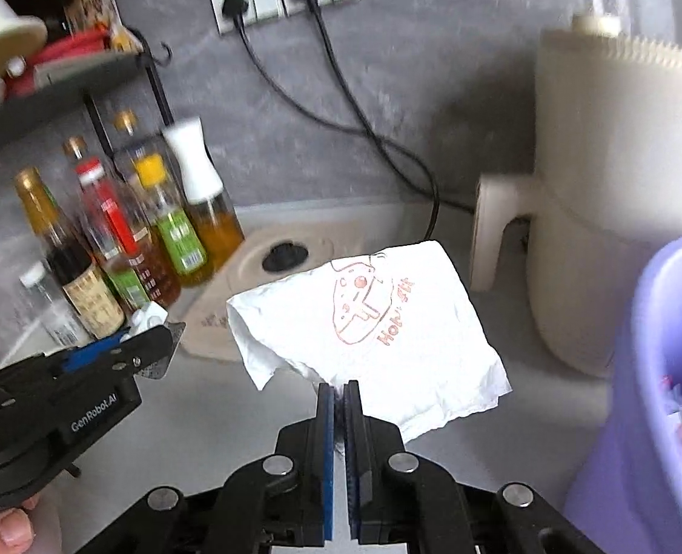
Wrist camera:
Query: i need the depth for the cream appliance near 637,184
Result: approx. 15cm
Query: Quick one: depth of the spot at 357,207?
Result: approx. 47cm
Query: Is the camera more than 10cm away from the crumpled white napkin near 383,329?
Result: yes
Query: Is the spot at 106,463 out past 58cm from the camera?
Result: no
